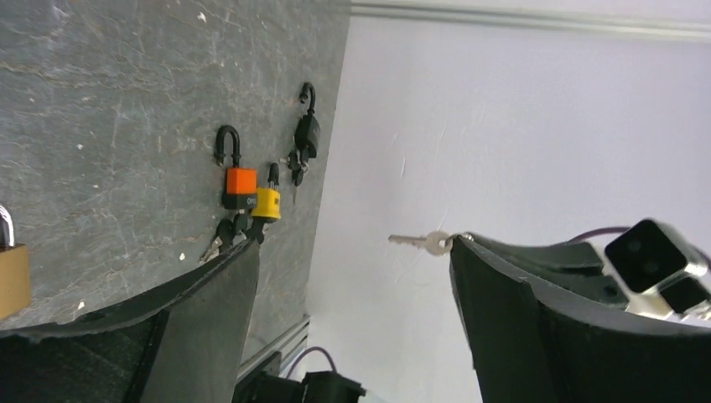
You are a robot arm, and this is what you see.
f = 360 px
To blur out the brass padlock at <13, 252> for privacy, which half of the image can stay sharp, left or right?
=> right
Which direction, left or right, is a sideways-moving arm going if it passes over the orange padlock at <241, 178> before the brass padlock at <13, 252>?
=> left
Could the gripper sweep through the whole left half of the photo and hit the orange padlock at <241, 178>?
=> yes
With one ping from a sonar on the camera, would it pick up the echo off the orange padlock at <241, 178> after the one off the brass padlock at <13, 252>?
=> yes
